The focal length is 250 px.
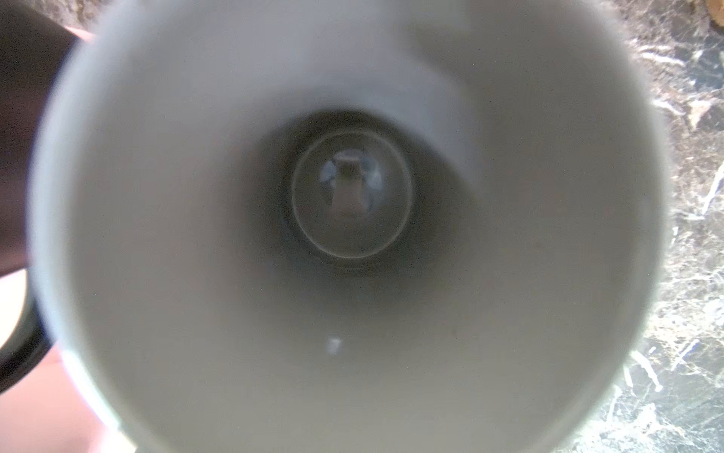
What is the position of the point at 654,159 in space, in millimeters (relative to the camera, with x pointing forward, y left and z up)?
(35, -41, 8)

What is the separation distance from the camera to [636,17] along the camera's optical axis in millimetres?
139

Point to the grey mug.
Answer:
(353, 306)

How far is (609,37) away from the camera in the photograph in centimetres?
3.5

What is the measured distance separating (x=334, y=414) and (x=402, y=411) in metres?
0.015

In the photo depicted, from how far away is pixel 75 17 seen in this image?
121 mm

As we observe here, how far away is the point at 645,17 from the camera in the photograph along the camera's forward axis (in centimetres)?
13.9

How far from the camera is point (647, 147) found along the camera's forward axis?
0.036 metres

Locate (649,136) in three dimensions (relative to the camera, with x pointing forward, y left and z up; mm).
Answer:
(35, -40, 12)

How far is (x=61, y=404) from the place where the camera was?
5.02 inches

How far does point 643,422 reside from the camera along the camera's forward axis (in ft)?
0.645

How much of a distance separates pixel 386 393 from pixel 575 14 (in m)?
0.072

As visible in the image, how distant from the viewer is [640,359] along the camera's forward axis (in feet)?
0.606
